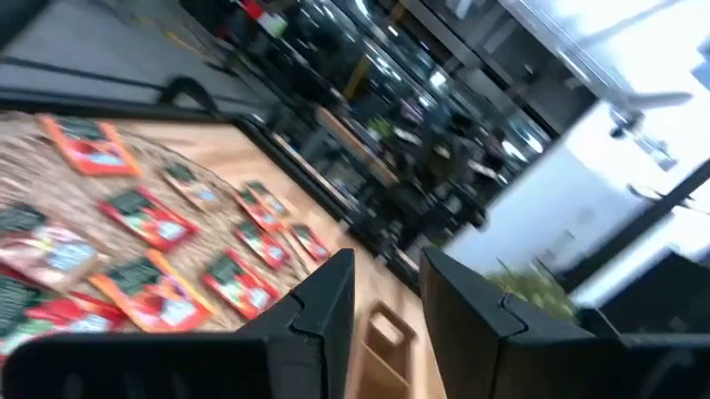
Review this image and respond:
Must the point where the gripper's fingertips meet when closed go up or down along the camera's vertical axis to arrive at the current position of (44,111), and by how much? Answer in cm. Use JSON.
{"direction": "up", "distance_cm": 10.8}

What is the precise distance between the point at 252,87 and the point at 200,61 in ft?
2.203

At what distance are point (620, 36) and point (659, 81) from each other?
575 millimetres

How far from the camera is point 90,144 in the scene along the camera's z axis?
0.351 m

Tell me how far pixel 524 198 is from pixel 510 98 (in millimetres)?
1108

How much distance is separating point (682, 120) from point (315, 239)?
4353 millimetres

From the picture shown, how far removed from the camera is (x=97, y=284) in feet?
0.816

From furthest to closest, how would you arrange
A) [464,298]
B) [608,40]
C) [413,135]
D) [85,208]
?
[608,40], [413,135], [85,208], [464,298]

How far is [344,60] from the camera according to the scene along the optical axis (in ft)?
13.429

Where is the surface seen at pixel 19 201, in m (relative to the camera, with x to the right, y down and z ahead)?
(-0.244, -0.001, 0.258)

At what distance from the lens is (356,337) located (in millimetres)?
383

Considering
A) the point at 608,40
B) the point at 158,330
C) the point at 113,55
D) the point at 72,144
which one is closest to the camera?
the point at 158,330

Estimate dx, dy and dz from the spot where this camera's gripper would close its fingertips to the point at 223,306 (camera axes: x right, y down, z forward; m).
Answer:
(-0.131, 0.074, 0.215)

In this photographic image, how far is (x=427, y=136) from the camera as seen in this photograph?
57.6 cm

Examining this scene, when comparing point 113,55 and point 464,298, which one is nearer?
point 464,298

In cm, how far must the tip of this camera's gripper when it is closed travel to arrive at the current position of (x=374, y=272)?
58.6

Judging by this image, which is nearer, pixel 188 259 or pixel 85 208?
pixel 85 208

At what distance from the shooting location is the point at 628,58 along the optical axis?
11.257 feet

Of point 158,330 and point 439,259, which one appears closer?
point 439,259

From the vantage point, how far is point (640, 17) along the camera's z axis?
3.246m

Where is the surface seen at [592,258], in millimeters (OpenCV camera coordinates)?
(461, 109, 697)

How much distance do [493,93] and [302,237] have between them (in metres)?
3.907

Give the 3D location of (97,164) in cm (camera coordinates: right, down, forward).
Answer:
(-24.7, -3.7, 33.8)

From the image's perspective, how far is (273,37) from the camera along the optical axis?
421.6 cm

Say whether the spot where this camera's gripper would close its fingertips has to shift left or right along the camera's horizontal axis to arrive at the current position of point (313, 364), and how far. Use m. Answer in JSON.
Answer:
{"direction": "left", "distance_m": 0.016}

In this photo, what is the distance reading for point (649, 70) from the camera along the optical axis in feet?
11.127

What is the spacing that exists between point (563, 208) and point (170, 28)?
15.802 ft
